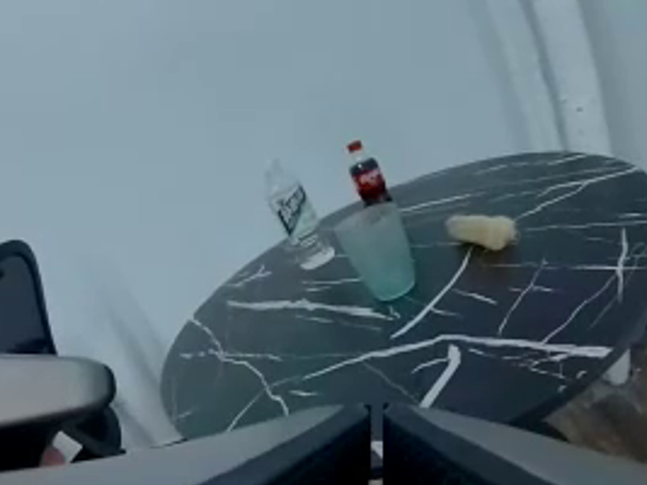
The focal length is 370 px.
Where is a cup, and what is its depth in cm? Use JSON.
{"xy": [369, 238], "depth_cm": 39.4}
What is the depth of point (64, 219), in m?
0.99
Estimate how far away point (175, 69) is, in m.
0.95
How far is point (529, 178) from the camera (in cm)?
61.9
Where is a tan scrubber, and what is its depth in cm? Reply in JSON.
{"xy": [478, 229], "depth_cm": 44.3}
